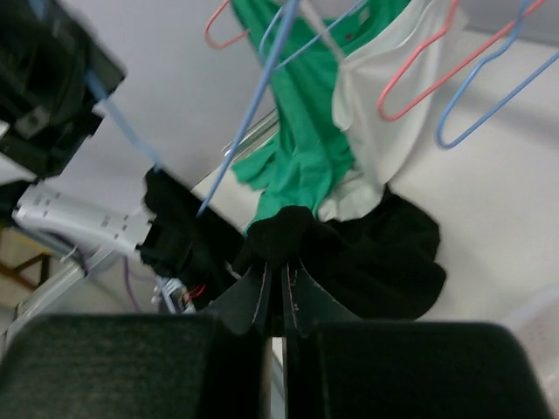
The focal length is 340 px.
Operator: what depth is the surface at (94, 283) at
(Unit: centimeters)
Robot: ~77.9 cm
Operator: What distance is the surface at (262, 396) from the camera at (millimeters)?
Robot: ~71 mm
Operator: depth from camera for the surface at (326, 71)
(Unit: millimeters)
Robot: ~499 mm
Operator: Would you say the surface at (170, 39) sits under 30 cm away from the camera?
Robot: no
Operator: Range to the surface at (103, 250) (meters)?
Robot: ~0.830 m
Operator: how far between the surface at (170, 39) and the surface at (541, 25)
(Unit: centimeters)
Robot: ~69.7 cm
